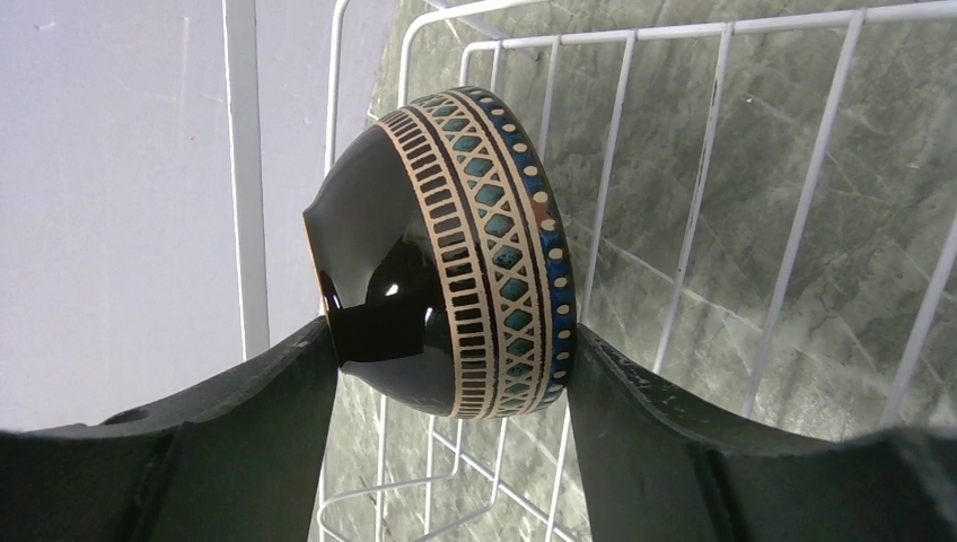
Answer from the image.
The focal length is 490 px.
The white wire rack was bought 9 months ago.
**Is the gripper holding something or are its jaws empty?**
Holding something

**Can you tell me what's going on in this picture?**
A gripper with two dark fingers is holding a dark, patterned bowl on its side by a white wire rack, with a mottled grey-green surface below.

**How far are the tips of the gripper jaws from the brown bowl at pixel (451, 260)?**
approx 3.7 cm

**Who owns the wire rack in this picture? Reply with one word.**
Unknown

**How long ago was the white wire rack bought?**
9 months ago

